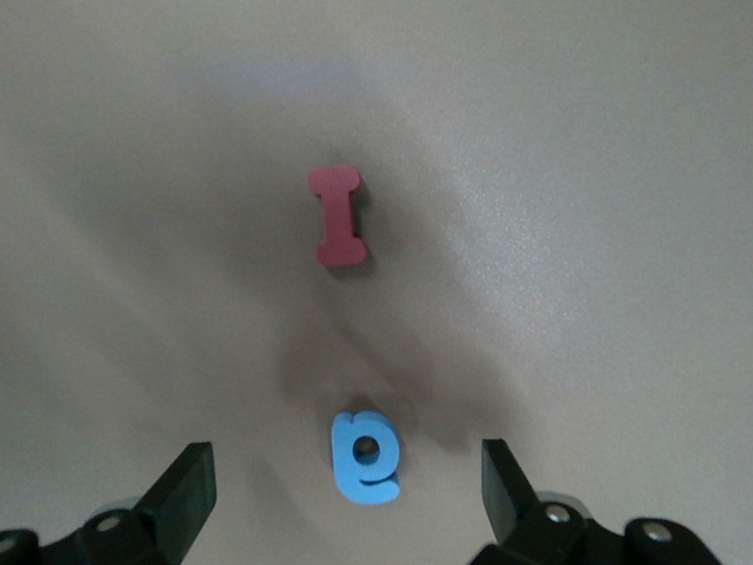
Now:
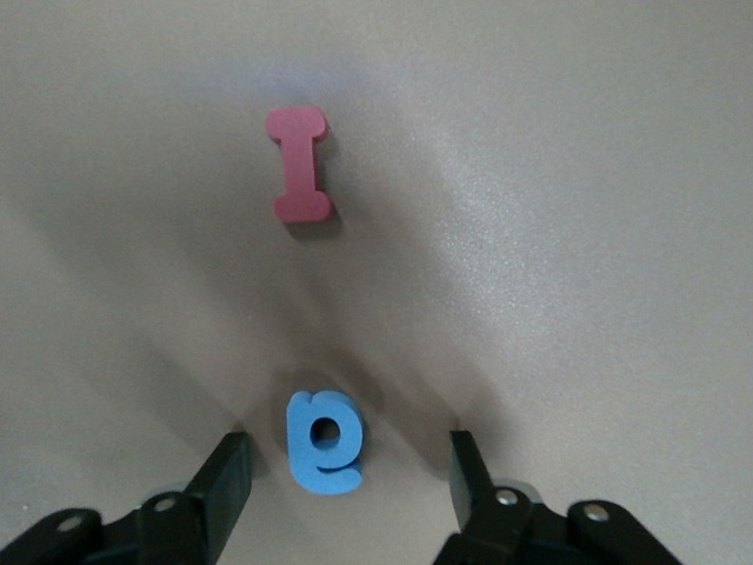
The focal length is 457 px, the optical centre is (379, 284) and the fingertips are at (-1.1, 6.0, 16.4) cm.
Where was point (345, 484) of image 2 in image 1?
[385, 495]
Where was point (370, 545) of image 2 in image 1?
[408, 548]
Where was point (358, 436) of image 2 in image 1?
[395, 452]
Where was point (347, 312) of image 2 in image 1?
[382, 340]
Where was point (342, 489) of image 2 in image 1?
[383, 499]
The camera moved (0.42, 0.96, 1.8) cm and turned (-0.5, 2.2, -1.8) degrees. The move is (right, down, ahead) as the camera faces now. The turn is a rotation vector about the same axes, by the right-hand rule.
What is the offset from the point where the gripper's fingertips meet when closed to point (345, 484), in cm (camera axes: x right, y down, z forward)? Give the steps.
Same point in image 1: (385, 495)
Lens distortion: small
Corrected for the turn = (385, 495) rotated by (0.5, -2.2, 1.8) degrees = (361, 490)
Disparity in x = 361 - 345 = 16 px
Pixels from centre = 361 - 379 = -18 px
Depth = (focal length · move right - pixels from centre · move ahead) / disparity = (457 · 0.42 - (-18) · 1.8) / 16 = (191.94 - (-32.4)) / 16 = 224.34 / 16 = 14.0 cm
Right of the camera = (x - centre x) · depth / focal length = (345 - 379) · 14.0 / 457 = -1.0 cm
Down from the camera = (y - centre y) · depth / focal length = (484 - 284) · 14.0 / 457 = 6.1 cm
From the fingertips = (right, down, depth) - fingertips = (-1.0, 6.1, 14.0) - (-1.1, 6.0, 16.4) = (0.1, 0.1, -2.4) cm
Between the fingers? yes
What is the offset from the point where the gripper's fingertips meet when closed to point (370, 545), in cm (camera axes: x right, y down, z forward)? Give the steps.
Same point in image 1: (408, 548)
Lens distortion: small, but the shift is too small to rely on once the turn is undone
Depth ≈ 15.8 cm
Right of the camera = (x - centre x) · depth / focal length = (370 - 379) · 15.8 / 457 = -0.3 cm
Down from the camera = (y - centre y) · depth / focal length = (545 - 284) · 15.8 / 457 = 9.0 cm
From the fingertips = (right, down, depth) - fingertips = (-0.3, 9.0, 15.8) - (-1.1, 6.0, 16.4) = (0.8, 3.0, -0.6) cm
Between the fingers? no
